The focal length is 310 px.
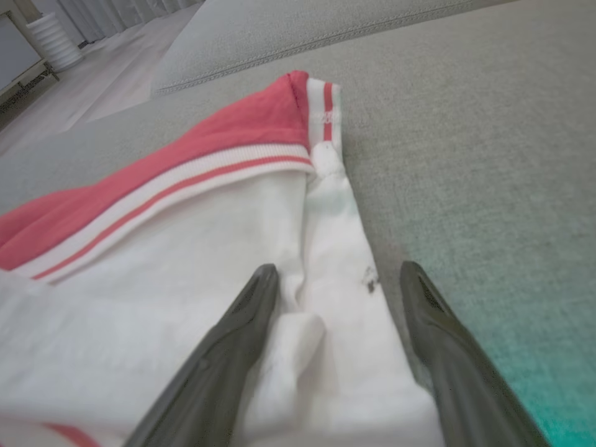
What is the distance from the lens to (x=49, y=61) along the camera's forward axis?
256.2 cm

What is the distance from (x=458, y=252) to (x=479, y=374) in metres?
0.042

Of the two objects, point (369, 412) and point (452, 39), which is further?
point (452, 39)

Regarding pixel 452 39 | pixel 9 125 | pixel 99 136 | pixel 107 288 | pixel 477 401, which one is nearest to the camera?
pixel 477 401

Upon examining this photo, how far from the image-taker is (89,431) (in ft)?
0.275

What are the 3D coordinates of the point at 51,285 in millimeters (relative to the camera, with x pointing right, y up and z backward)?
(-89, -23, -118)

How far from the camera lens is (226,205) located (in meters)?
0.117

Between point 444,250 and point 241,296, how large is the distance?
65mm

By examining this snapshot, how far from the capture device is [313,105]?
0.138 m

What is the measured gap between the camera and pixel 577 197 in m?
0.092

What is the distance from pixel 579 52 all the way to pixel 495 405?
193mm

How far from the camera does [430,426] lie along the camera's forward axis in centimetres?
6.3

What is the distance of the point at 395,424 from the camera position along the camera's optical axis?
6.5 centimetres

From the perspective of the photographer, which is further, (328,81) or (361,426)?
(328,81)

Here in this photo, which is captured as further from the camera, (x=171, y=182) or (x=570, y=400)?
(x=171, y=182)

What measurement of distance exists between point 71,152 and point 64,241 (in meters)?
0.158

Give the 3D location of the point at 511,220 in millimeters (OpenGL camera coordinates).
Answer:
(70, 1, -94)

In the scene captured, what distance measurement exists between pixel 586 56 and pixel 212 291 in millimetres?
213

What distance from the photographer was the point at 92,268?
0.383 feet

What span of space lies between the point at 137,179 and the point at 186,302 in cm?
5.5

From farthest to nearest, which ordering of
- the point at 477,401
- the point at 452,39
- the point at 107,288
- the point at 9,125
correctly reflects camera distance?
the point at 9,125 → the point at 452,39 → the point at 107,288 → the point at 477,401

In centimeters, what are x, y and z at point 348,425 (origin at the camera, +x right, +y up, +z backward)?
(1.2, -4.8, -6.8)

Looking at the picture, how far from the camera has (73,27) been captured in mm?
3155
